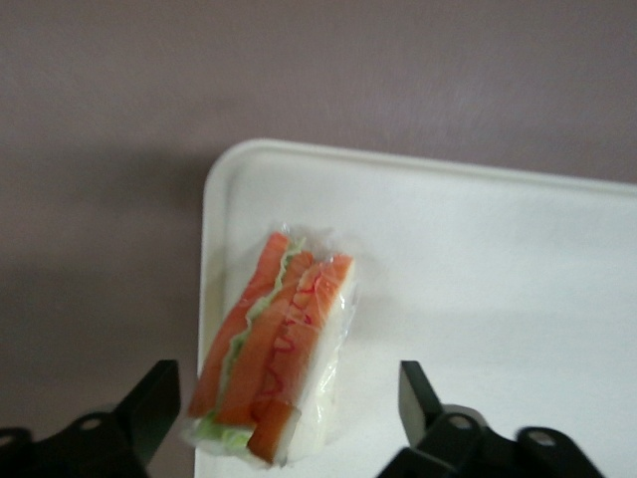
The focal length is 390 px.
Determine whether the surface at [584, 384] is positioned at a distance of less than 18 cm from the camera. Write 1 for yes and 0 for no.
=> 0
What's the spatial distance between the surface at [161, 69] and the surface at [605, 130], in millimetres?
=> About 260 mm, straight-line.
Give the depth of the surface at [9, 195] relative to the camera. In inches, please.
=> Close to 9.1 in.
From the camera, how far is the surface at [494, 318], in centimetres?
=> The surface at [494, 318] sits about 25.3 cm away.
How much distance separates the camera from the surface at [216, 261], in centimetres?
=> The surface at [216, 261] sits about 23.9 cm away.
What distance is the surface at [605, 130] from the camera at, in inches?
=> About 8.9 in.
